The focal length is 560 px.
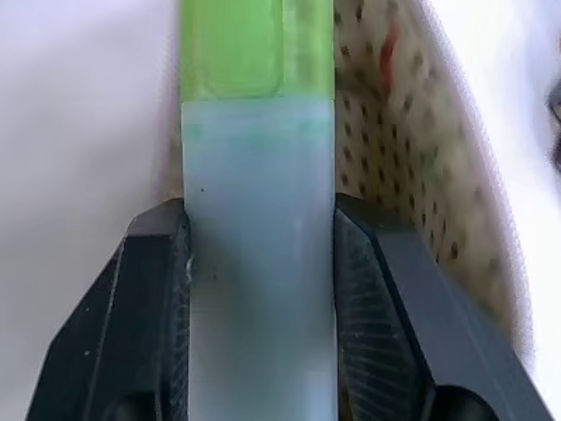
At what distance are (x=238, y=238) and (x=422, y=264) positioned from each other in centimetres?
3.0

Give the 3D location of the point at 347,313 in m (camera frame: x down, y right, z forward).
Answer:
(0.015, 0.010, 0.087)

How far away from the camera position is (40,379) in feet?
0.20

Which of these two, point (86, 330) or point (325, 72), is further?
point (325, 72)

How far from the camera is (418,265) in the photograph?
7.2 cm

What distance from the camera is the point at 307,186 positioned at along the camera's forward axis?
0.291ft

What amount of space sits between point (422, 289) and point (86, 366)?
0.04 meters

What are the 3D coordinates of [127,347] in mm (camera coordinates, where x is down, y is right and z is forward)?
(15, -17, 62)

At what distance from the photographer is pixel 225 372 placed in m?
0.09

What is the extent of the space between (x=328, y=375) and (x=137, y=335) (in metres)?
0.04

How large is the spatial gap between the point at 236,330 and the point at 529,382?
0.04m

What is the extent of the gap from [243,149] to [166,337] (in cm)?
3.5

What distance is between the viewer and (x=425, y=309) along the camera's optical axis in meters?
0.07

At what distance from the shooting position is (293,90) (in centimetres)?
8.7

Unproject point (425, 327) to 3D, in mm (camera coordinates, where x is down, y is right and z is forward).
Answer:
(13, 16, 64)

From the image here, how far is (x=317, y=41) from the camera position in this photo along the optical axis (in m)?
0.09

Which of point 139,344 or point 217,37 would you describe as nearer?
point 139,344

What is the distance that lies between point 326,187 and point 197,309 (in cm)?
2.9

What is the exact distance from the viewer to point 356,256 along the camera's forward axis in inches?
3.23

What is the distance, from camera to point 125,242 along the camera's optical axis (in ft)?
0.25
